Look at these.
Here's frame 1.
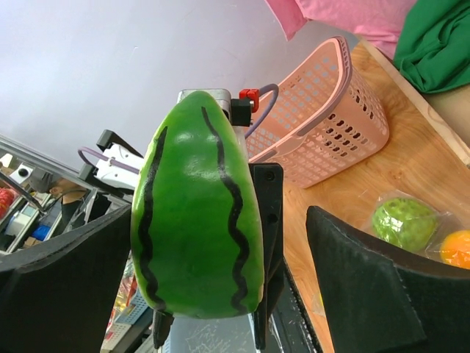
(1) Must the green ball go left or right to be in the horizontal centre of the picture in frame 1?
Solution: left
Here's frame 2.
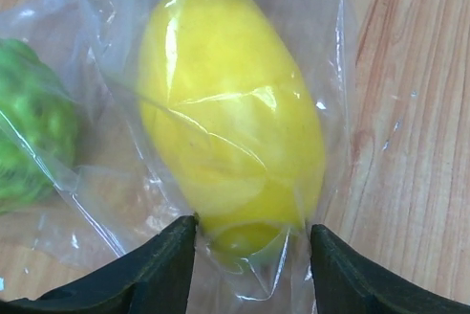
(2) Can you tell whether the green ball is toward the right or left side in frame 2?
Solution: left
